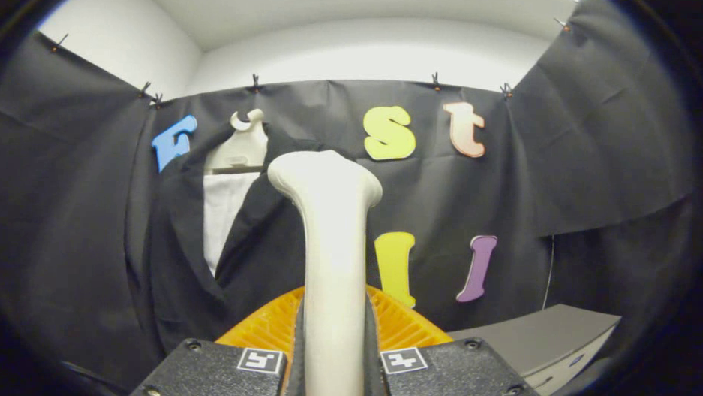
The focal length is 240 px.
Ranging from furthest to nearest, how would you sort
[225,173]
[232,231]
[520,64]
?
1. [520,64]
2. [225,173]
3. [232,231]

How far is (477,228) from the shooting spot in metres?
0.76

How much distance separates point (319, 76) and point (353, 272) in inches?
47.86

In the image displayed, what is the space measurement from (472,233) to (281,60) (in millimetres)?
1422

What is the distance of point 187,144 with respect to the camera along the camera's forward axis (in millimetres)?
840

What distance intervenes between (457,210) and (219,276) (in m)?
0.74

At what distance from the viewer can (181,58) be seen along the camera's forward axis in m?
1.18

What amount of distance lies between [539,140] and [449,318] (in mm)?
836

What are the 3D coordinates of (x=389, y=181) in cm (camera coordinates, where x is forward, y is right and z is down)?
(79.1, 12.7, -6.2)

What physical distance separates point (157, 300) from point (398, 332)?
0.45m

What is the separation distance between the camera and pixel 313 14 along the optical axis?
1.20m

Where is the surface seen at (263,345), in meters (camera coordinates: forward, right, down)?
(0.073, -0.033, 0.068)

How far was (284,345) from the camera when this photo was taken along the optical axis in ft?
0.25

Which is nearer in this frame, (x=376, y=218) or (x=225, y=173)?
(x=225, y=173)

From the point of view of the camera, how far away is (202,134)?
34.28 inches

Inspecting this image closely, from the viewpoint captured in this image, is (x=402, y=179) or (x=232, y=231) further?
(x=402, y=179)

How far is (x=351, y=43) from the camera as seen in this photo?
1.12 meters

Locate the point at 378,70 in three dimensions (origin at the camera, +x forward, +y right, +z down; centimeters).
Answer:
(101.6, 14.0, -70.8)

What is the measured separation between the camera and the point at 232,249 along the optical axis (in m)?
0.31

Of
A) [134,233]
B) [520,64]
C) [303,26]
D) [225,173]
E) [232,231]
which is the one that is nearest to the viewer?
[232,231]

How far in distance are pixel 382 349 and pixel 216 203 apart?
1.191 feet

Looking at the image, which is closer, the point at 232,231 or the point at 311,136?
the point at 232,231

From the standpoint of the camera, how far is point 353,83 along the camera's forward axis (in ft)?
3.01
